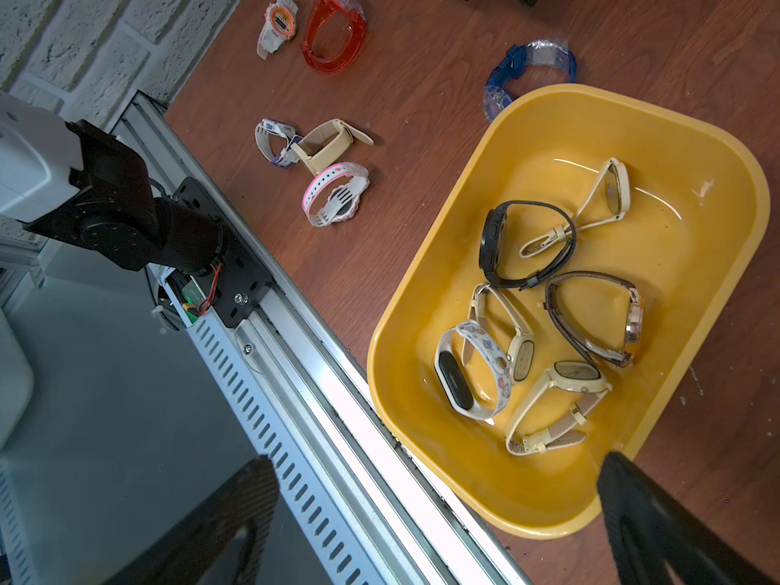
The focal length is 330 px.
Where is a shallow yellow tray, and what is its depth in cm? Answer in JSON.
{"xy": [681, 246], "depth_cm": 23.1}
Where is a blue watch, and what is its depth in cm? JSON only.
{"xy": [548, 53], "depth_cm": 28.1}
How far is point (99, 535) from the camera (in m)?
0.36
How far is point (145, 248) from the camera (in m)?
0.29
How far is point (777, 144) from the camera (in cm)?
22.8
